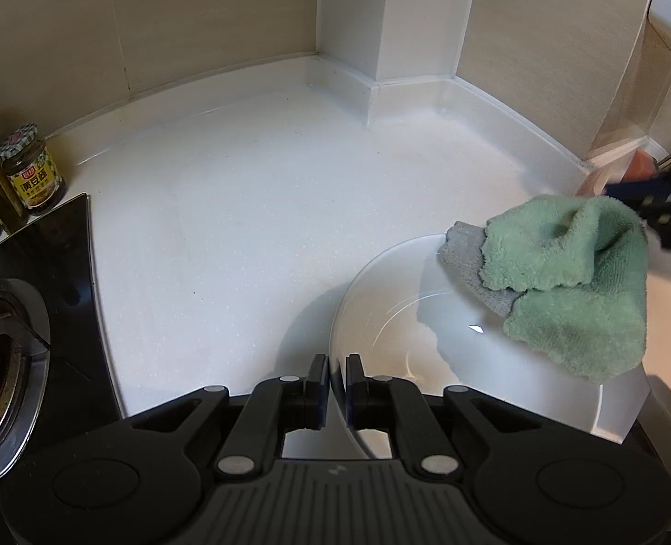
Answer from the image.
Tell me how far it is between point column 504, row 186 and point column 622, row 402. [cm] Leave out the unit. 27.3
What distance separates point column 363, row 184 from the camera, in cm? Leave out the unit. 34.4
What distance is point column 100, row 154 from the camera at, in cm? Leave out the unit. 37.3
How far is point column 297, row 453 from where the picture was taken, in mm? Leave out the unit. 188
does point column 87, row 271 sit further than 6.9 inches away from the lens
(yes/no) Yes
